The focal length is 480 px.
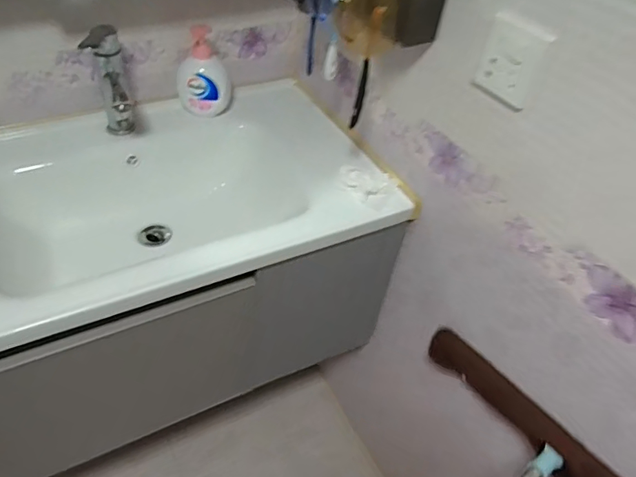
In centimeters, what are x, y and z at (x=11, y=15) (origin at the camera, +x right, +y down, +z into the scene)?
(-47.7, -34.7, 70.7)

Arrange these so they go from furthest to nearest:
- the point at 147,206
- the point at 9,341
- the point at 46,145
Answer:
1. the point at 147,206
2. the point at 46,145
3. the point at 9,341

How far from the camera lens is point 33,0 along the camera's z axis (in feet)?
2.295

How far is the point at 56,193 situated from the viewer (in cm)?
80.7

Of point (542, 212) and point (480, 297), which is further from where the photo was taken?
point (480, 297)

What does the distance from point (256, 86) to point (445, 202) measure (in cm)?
51.1

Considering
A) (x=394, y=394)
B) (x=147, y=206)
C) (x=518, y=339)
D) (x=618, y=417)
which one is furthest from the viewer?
(x=394, y=394)

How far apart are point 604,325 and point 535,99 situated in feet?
0.927

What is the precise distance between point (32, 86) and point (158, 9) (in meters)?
0.263

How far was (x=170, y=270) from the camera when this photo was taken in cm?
67.9

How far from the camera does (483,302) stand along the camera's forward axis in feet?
2.547

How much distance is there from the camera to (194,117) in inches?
36.77

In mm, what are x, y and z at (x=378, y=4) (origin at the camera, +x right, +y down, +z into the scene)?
(79, -311, 645)

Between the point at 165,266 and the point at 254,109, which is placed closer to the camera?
the point at 165,266

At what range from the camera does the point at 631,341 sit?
57.8cm

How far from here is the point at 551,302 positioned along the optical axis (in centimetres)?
65.8

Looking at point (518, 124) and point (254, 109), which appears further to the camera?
point (254, 109)

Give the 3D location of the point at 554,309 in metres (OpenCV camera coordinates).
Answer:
(0.308, 0.093, 0.655)

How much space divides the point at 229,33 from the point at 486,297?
0.683 m

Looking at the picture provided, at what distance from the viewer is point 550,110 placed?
0.576 m

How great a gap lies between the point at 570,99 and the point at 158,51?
0.698 m

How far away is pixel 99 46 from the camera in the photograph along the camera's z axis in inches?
29.49

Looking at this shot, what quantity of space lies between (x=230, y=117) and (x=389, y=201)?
1.240 feet
